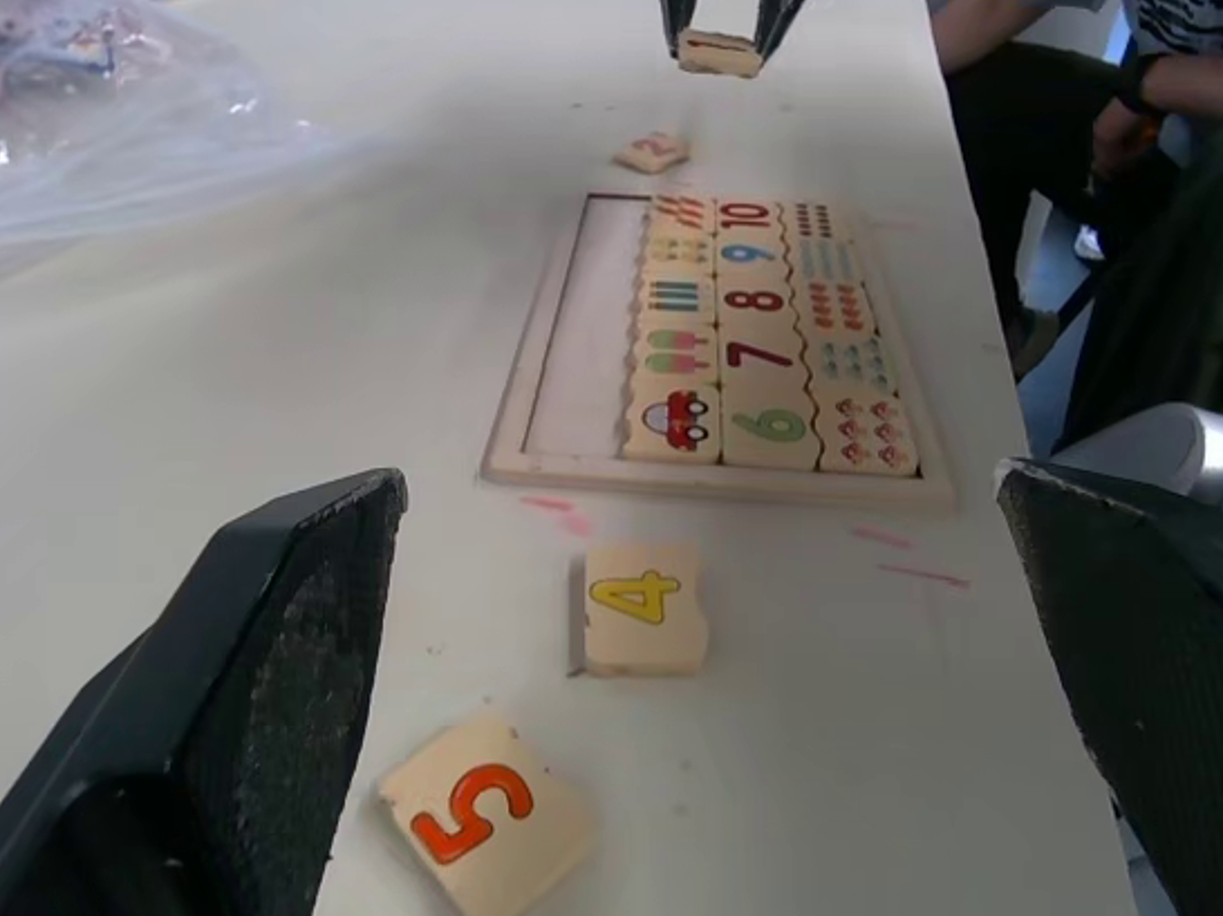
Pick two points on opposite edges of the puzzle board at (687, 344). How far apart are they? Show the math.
Real size ≈ 13.0 cm
Endpoints: (526, 335), (908, 358)
Size in the image = √((908 − 526)² + (358 − 335)²) = 383 px
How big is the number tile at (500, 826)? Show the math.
Real size ≈ 3.7 cm
Endpoints: (433, 742), (550, 889)
Size in the image = √((550 − 433)² + (889 − 742)²) = 188 px
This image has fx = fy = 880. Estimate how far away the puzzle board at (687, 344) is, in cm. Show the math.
Depth = focal length × real size ÷ size in the image = 880 × 13.0 ÷ 383 = 29.9 cm
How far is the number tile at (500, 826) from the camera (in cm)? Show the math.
Depth = focal length × real size ÷ size in the image = 880 × 3.7 ÷ 188 = 17.3 cm
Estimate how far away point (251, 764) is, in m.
0.063
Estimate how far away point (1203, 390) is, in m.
0.828
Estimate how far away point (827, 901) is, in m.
0.159
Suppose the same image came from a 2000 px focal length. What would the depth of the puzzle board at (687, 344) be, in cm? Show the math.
Depth = focal length × real size ÷ size in the image = 2000 × 13.0 ÷ 383 = 67.9 cm
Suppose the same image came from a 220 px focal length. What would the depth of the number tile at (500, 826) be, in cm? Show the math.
Depth = focal length × real size ÷ size in the image = 220 × 3.7 ÷ 188 = 4.3 cm
